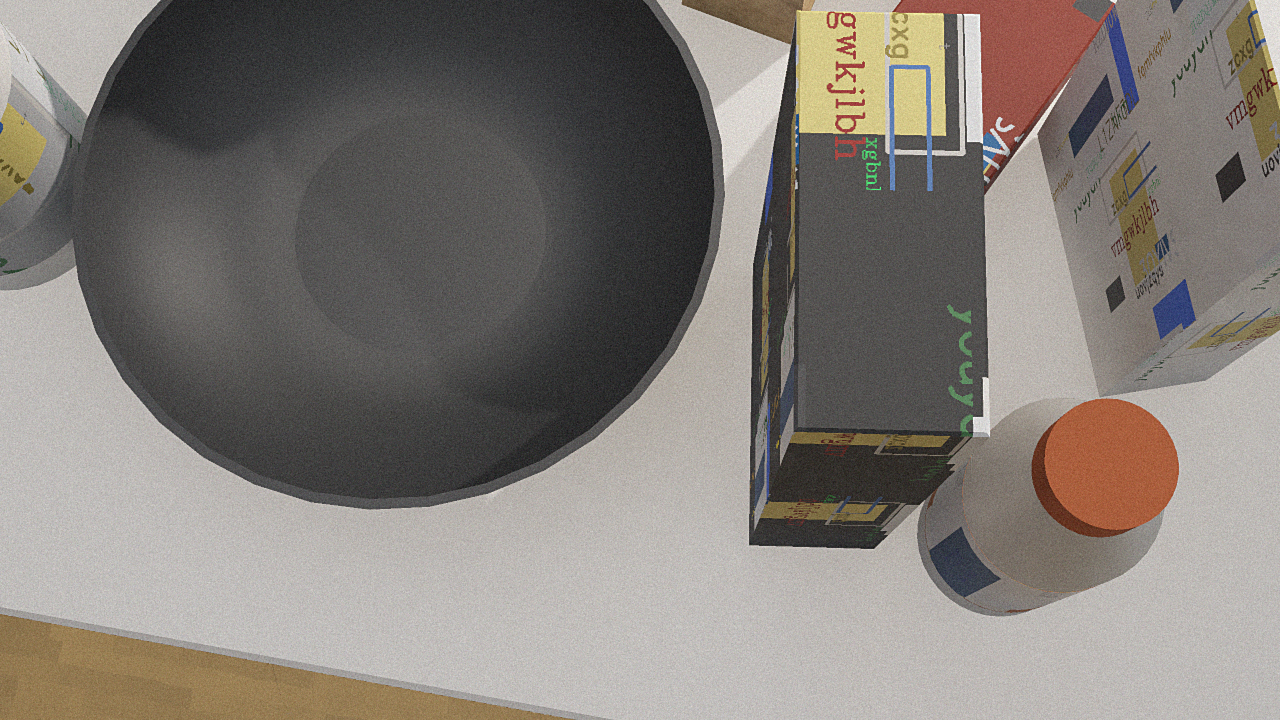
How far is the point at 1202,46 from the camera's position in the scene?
35.7 cm

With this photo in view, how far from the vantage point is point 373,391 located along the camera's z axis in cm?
47.3

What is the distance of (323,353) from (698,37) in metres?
0.161

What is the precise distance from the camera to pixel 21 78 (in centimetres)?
42.4

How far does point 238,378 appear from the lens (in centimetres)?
46.2

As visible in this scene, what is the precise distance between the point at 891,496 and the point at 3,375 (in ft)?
0.946

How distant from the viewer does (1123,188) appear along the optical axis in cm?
42.4

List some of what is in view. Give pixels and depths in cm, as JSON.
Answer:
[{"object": "box", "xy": [869, 279], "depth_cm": 30.3}]

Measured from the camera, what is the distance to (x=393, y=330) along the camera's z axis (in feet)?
1.576

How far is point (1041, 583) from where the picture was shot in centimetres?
37.7

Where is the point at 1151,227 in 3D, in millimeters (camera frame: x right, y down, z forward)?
(137, -35, 408)

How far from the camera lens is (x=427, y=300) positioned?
1.583 feet

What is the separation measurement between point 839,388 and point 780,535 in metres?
0.150

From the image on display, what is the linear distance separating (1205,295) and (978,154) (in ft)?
0.339

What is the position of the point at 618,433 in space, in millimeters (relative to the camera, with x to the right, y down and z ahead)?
(-7, 23, 475)

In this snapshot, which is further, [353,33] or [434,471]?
[353,33]

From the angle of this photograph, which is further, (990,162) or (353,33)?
(353,33)

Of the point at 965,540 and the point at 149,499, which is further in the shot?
the point at 149,499
